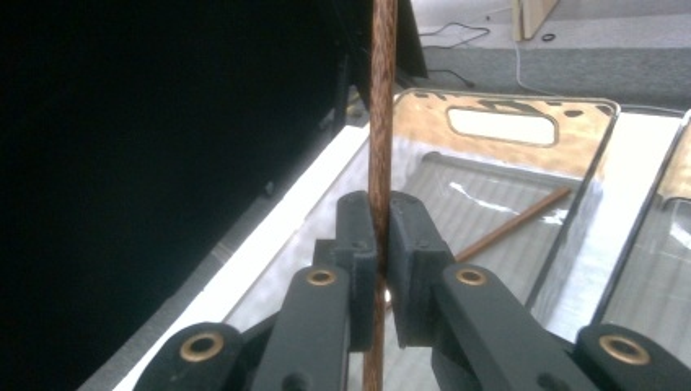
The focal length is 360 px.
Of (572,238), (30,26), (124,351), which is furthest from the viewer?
(124,351)

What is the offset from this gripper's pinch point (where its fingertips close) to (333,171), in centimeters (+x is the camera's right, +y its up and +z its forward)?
(-2.2, 3.3, 27.8)

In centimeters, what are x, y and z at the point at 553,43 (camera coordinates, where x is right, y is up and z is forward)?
(81.4, 59.5, 137.2)

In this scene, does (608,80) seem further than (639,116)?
Yes

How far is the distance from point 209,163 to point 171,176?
0.107 m

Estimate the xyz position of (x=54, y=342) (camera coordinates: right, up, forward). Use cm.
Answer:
(-81.5, -41.4, 98.8)

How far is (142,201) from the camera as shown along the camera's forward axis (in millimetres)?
950

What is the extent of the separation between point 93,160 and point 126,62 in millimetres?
244

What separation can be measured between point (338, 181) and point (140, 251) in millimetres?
940

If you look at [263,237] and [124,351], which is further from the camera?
[124,351]

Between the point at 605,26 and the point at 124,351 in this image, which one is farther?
the point at 605,26

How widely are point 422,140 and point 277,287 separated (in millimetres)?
193

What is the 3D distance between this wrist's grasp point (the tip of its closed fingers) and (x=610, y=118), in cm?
18.9

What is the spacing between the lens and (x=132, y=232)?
968 mm

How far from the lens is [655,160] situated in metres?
0.253

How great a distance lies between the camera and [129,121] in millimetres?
846

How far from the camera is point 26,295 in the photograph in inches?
34.19

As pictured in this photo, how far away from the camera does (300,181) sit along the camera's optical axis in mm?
399

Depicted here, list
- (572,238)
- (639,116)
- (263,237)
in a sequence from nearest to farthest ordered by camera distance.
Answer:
(572,238) < (639,116) < (263,237)

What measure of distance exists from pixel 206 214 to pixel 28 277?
17.25 inches

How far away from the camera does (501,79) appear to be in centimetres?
138.0

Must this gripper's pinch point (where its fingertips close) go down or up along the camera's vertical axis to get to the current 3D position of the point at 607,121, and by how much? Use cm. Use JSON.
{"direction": "up", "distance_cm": 5.2}

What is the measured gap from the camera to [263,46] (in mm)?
1017

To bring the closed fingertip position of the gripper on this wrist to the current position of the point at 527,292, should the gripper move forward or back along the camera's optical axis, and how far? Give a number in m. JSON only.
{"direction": "forward", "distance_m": 0.118}

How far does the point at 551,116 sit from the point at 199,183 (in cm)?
96.8

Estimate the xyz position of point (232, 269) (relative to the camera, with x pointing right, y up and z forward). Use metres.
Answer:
(-0.114, -0.075, 0.357)

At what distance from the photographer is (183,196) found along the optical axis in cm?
101.2
